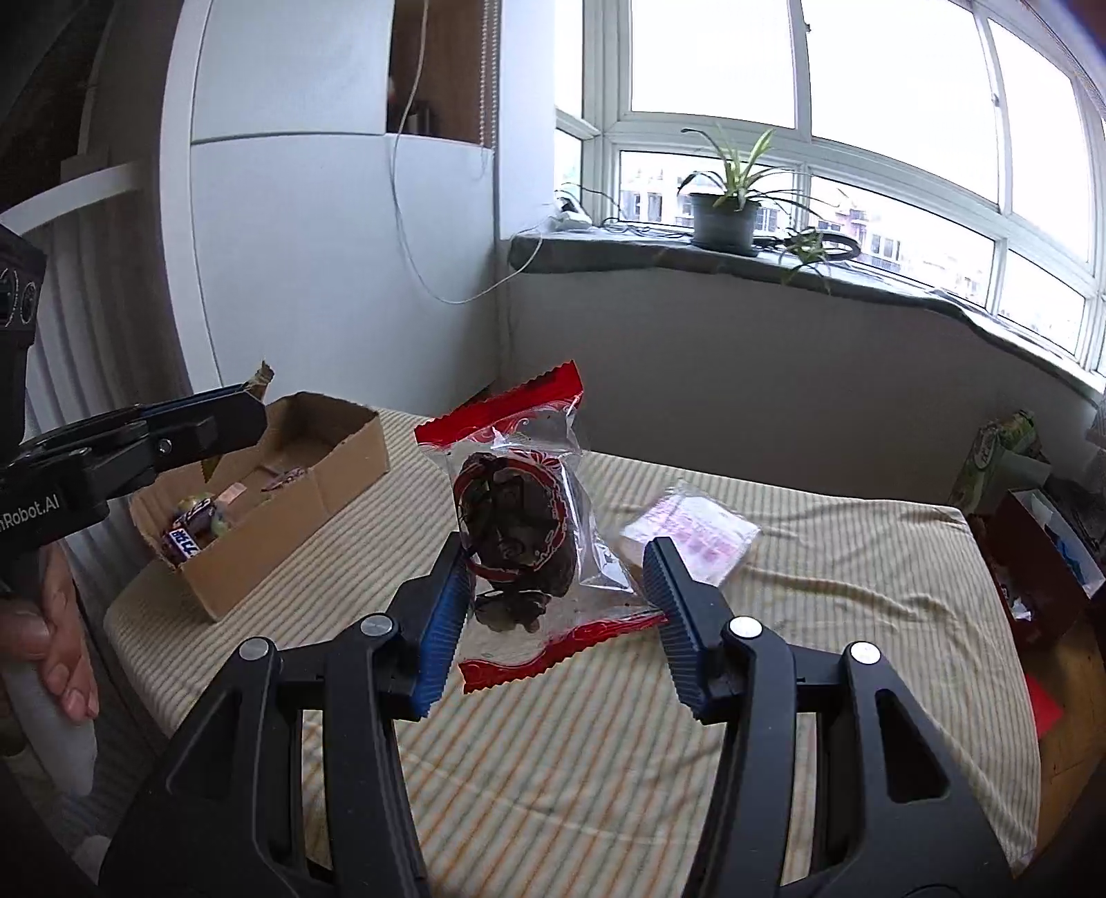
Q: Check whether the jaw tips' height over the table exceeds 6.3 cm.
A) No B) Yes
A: B
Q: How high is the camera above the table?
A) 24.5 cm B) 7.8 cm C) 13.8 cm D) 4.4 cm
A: A
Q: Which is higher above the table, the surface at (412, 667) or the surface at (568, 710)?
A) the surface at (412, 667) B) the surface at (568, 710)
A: A
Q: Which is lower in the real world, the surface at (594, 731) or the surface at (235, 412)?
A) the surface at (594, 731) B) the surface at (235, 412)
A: A
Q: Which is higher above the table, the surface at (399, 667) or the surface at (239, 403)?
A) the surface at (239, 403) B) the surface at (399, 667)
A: A
